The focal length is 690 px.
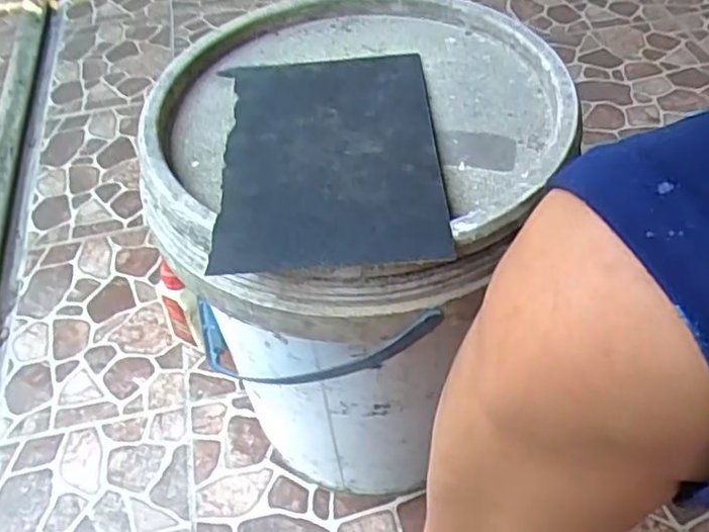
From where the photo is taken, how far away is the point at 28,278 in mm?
916

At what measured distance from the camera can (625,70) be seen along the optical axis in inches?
44.65

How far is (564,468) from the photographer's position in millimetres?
257

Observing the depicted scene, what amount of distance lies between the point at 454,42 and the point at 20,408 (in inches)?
24.15

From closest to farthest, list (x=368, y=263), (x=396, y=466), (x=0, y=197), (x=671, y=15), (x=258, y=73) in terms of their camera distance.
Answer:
(x=368, y=263) → (x=258, y=73) → (x=396, y=466) → (x=0, y=197) → (x=671, y=15)

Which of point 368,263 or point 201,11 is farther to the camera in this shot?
point 201,11

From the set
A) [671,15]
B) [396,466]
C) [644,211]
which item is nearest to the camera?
[644,211]

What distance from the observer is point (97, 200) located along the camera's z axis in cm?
100.7

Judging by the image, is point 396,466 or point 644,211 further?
point 396,466

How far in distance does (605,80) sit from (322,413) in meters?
0.834

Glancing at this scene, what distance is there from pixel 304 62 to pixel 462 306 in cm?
24.3

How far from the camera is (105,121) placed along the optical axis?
1128mm

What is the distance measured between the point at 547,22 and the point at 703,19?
0.879 ft

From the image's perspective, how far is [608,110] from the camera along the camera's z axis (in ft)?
3.476

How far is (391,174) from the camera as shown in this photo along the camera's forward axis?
42.8cm

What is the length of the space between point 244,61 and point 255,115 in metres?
0.082

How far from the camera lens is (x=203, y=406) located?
2.519ft

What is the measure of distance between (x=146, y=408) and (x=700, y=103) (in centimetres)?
93.4

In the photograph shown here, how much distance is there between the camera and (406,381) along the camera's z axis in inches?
20.15

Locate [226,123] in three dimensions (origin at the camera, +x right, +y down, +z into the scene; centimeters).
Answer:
(-9.2, -10.1, 49.3)

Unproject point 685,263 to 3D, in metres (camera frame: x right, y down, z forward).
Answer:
(0.086, -0.001, 0.180)

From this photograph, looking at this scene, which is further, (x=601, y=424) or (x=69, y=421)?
(x=69, y=421)

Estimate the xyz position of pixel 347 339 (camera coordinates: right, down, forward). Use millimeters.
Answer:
(-4, 45, 425)
